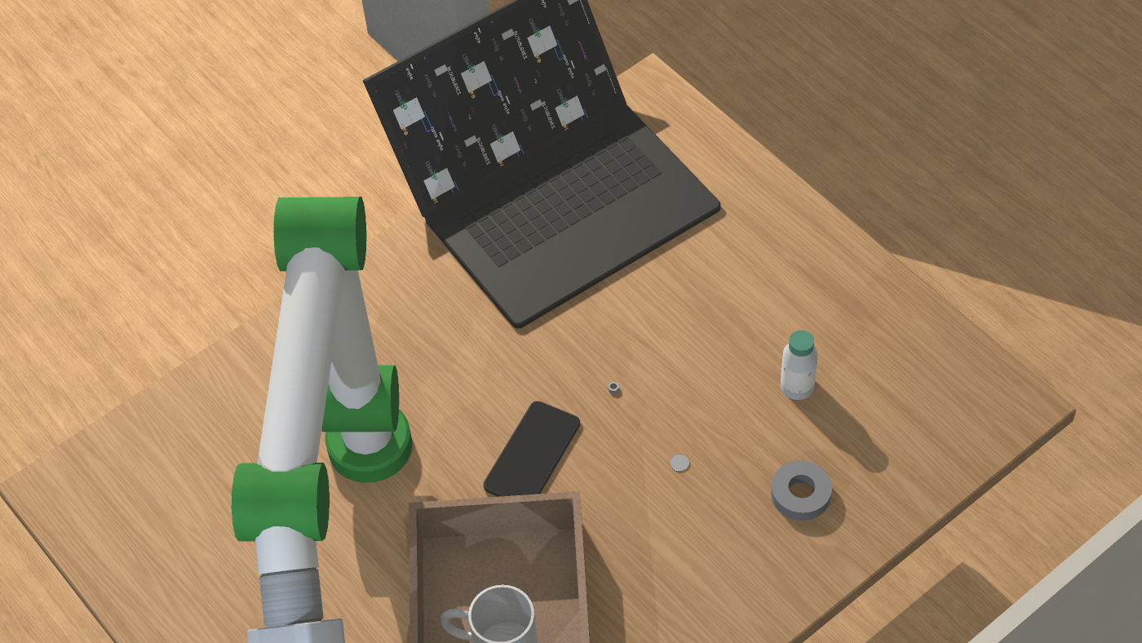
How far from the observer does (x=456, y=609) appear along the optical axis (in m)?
2.26

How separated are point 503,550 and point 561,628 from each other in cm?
12.5

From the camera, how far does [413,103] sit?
2.62 m

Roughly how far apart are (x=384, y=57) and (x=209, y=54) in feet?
1.12

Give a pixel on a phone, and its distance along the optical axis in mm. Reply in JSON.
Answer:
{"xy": [532, 451], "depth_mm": 2460}

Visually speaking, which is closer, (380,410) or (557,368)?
(380,410)

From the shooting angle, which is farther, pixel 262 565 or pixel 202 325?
pixel 202 325

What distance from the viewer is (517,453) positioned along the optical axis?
8.071 feet

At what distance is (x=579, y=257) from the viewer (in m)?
2.62

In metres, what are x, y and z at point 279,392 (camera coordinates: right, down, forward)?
(-0.297, 0.072, 2.054)

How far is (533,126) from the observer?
2.71 m

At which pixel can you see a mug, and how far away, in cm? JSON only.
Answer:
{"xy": [496, 617], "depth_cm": 231.7}

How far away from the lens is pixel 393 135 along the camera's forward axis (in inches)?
103.24

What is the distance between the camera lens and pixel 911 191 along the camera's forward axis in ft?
11.94

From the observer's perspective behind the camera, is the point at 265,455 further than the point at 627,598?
No

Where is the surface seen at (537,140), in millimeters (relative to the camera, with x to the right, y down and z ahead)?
(-45, -244, 2719)

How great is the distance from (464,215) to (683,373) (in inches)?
14.81

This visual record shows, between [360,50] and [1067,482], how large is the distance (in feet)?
5.15

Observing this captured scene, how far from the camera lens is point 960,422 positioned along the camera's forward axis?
2.47 meters
